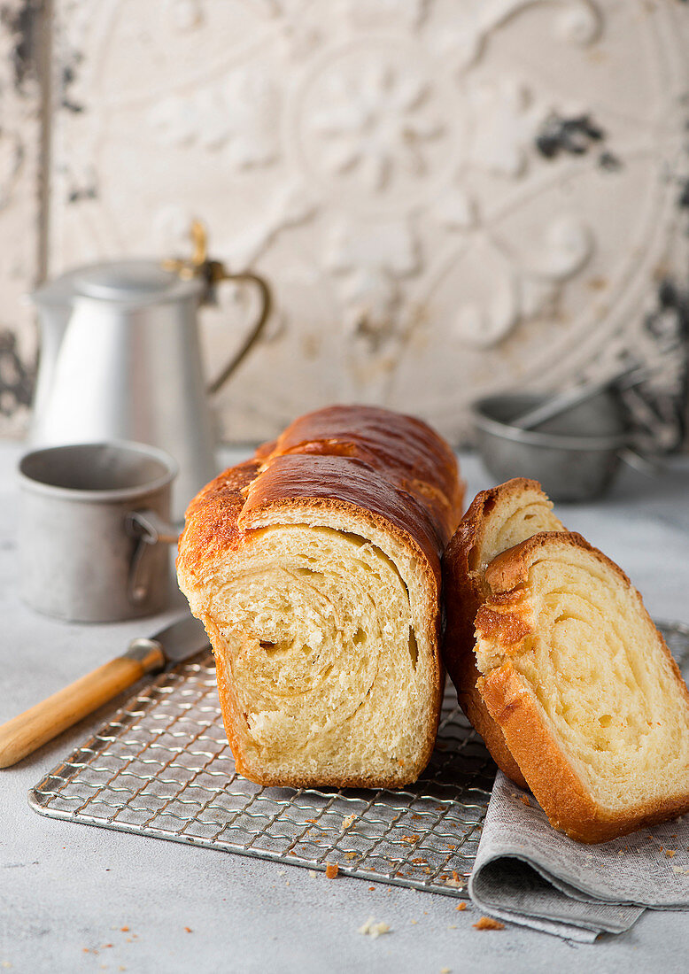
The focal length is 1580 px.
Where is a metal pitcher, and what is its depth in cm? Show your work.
Pixel: (135, 360)
Edges: (142, 261), (174, 518)
Size in the image = √((174 - 142)² + (518 - 261)²) = 259 px
True size ≈ 14.7 cm
Distance from the camera = focal length × true size / size in the image = 1580 × 14.7 / 259 = 89.7 cm
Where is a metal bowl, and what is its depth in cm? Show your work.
Pixel: (553, 444)
Edges: (476, 432), (618, 454)
Size in the image = √((618 - 476)² + (454 - 432)²) = 144 px
True size ≈ 8.9 cm
Distance from the camera = focal length × true size / size in the image = 1580 × 8.9 / 144 = 97.7 cm
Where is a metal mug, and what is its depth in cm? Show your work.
Pixel: (96, 531)
Edges: (90, 621), (100, 444)
Size in the image = √((100 - 90)² + (621 - 444)²) = 177 px
True size ≈ 8.9 cm
Distance from the camera = focal length × true size / size in the image = 1580 × 8.9 / 177 = 79.4 cm
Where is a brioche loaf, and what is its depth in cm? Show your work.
Pixel: (327, 596)
Edges: (318, 783), (338, 406)
Size in the image = √((338 - 318)² + (783 - 406)²) = 378 px
True size ≈ 15.6 cm
Distance from the camera = focal length × true size / size in the image = 1580 × 15.6 / 378 = 65.2 cm
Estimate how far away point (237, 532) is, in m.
0.646
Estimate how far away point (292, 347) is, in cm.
105.5
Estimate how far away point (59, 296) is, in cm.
89.3
